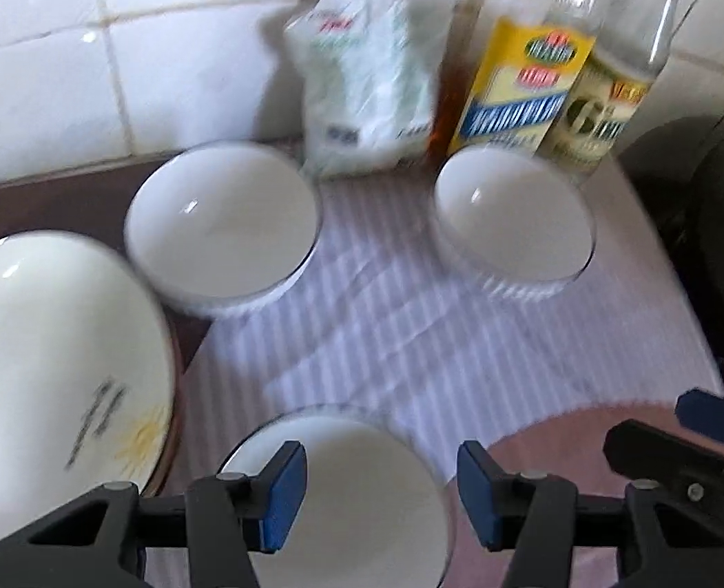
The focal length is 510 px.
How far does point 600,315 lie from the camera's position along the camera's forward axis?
384 millimetres

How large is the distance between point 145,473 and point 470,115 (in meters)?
0.31

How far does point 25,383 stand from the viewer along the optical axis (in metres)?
0.29

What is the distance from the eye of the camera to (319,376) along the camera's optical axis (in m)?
0.33

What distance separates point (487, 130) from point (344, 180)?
0.12 metres

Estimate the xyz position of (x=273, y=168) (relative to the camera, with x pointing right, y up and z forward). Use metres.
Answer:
(-0.060, 0.086, 0.342)

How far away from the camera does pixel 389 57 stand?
0.34 meters

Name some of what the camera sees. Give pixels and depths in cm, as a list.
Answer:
- pink mat (564, 445): 32.4 cm
- white packet (364, 80): 34.6 cm

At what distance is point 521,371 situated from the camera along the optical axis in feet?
1.15

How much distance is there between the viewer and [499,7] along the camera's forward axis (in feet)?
0.96

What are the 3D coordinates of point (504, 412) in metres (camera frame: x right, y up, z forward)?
(0.096, -0.079, 0.332)

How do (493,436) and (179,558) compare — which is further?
(493,436)

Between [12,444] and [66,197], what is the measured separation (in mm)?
204

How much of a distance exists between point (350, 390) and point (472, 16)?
0.920ft

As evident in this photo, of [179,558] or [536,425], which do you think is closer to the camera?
[179,558]

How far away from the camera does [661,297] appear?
407 mm

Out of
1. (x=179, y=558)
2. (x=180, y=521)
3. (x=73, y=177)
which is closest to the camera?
(x=180, y=521)

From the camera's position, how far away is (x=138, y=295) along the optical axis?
0.28 metres
